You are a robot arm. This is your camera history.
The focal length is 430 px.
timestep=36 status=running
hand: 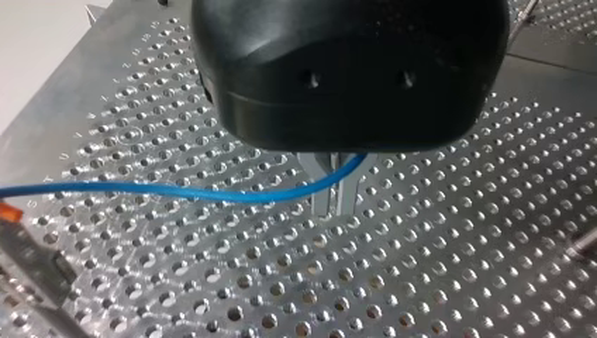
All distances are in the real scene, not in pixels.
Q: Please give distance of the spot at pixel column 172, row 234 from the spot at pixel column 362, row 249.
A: Approx. 0.123 meters.
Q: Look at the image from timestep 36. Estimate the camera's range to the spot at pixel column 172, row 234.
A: Approx. 0.270 meters.
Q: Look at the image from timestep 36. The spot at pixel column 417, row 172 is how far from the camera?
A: Approx. 0.327 meters.
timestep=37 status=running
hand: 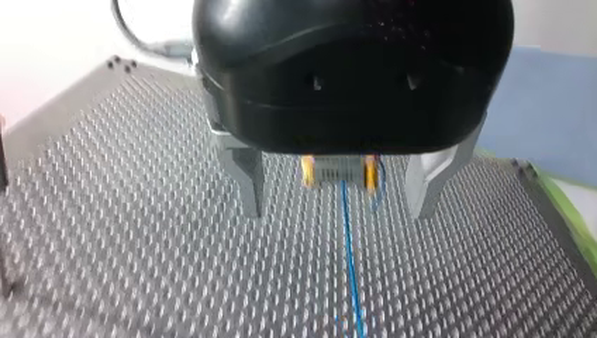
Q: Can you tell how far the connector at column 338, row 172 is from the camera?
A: Approx. 0.363 meters.
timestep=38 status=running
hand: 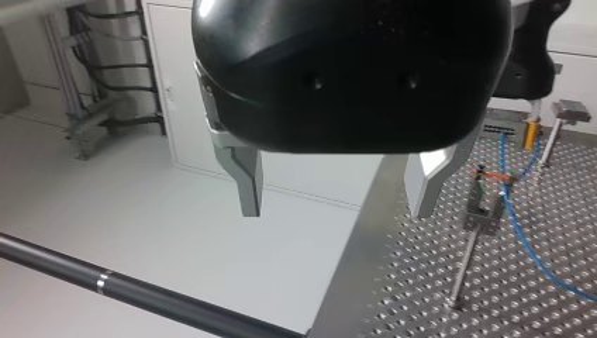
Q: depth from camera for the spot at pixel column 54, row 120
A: Approx. 2.314 meters.
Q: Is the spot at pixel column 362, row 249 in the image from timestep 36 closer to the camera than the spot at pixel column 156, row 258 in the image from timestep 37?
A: Yes.
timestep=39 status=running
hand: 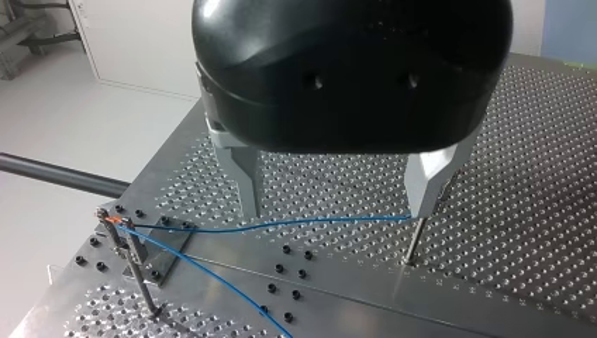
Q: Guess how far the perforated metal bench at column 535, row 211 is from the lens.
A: Approx. 0.630 meters.
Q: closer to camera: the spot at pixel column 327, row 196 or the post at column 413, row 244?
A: The post at column 413, row 244.
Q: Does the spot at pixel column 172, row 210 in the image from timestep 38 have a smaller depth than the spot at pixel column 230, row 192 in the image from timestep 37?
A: No.
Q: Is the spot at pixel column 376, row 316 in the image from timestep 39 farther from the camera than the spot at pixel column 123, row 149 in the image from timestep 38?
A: No.
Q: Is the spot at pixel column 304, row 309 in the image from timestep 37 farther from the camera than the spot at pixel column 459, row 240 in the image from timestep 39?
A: No.
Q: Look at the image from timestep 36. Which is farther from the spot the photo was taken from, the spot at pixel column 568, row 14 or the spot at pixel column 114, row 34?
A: The spot at pixel column 568, row 14.
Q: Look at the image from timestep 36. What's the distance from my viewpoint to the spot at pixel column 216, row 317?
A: Approx. 0.245 meters.
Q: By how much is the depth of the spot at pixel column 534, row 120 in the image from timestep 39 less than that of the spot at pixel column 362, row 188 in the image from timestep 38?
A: 0.868 meters.
